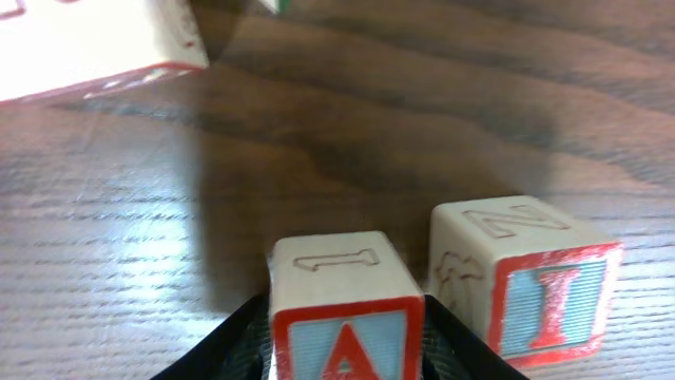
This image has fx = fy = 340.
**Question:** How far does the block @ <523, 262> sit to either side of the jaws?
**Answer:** For the block @ <523, 262>: 3.8cm right.

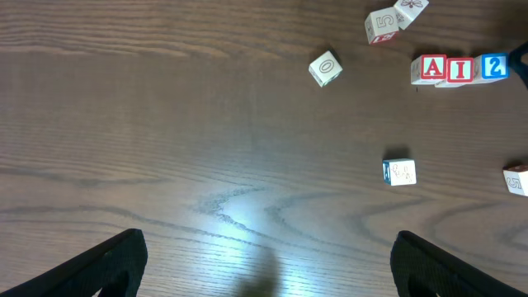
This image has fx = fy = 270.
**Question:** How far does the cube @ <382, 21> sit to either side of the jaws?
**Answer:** For the cube @ <382, 21>: 14.3cm right.

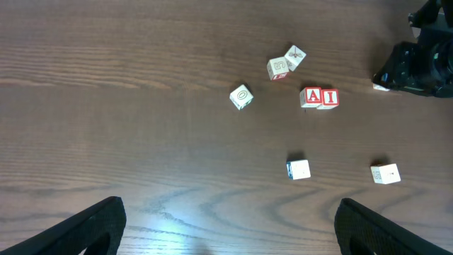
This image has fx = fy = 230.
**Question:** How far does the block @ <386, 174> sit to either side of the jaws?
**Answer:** For the block @ <386, 174>: 27.3cm right.

